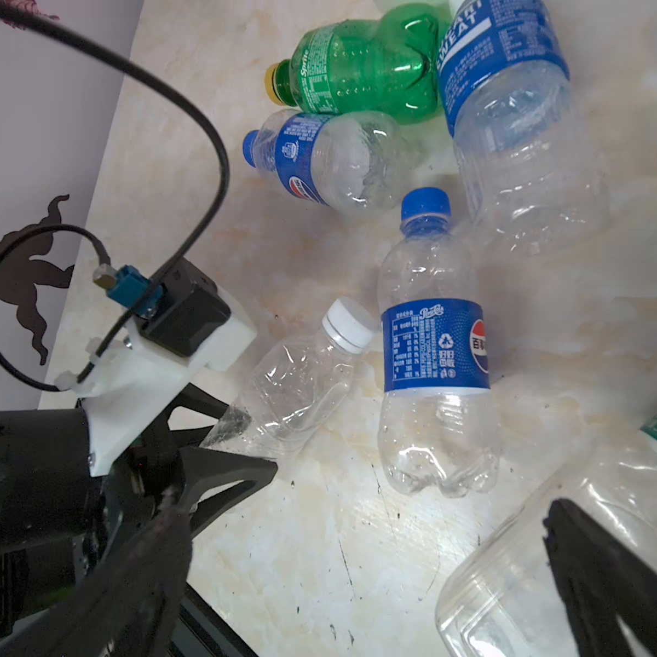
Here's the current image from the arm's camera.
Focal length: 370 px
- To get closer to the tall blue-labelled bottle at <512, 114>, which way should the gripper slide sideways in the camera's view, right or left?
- Right
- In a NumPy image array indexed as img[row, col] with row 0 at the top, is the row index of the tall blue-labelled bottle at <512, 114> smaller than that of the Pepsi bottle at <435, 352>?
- Yes
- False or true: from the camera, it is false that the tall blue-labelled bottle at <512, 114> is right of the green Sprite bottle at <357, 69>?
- False
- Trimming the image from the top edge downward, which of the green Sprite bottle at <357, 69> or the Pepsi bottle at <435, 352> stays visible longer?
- The Pepsi bottle
